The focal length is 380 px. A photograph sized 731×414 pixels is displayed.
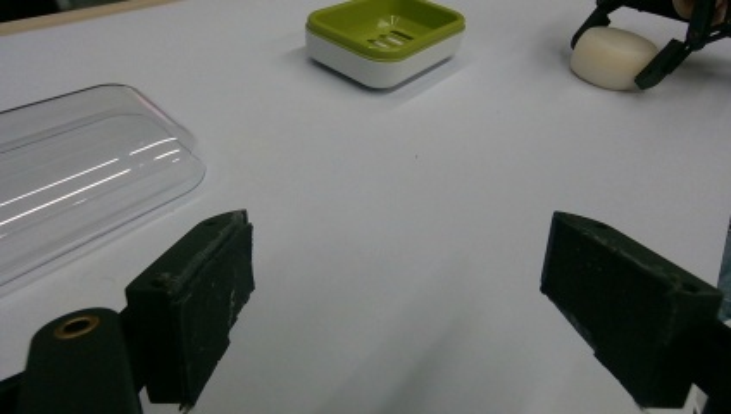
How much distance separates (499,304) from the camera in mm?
184

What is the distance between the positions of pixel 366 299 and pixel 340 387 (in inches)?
1.64

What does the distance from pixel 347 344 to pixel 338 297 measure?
0.076ft

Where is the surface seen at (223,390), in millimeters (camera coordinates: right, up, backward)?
(-56, -72, -146)

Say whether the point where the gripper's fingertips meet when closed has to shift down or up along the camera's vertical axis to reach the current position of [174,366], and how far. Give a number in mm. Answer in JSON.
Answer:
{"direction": "down", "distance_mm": 20}

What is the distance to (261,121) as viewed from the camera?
26.5cm

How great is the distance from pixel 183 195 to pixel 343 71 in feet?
0.54

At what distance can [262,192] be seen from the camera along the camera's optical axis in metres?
0.22

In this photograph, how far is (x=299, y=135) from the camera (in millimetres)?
258

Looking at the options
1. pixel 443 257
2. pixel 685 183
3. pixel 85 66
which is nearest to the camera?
pixel 443 257

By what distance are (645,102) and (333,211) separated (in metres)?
0.32

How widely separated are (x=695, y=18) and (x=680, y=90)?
0.282 ft

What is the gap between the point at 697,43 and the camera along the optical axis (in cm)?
30.6

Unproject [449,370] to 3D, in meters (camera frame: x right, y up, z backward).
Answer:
(0.036, -0.070, -0.160)

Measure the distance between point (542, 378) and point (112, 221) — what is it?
22.1 cm

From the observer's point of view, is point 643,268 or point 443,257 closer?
point 643,268

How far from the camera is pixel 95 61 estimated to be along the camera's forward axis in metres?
0.30

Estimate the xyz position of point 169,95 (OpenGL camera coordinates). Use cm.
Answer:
(-14.5, 8.2, -27.5)

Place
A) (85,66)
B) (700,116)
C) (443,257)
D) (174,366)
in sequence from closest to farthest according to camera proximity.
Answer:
(174,366), (443,257), (85,66), (700,116)

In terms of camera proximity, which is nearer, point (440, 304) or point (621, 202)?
point (440, 304)

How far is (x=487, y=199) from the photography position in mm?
235

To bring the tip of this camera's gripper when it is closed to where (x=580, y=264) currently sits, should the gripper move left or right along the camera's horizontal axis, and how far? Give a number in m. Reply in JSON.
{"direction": "right", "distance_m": 0.040}

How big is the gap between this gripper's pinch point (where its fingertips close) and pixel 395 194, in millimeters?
118

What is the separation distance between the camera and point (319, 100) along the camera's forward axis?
0.952ft

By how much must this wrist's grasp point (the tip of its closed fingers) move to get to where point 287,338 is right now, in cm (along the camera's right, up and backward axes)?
(-4.4, -5.0, -4.9)

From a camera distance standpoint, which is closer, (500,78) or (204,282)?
(204,282)

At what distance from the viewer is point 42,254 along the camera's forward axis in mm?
176
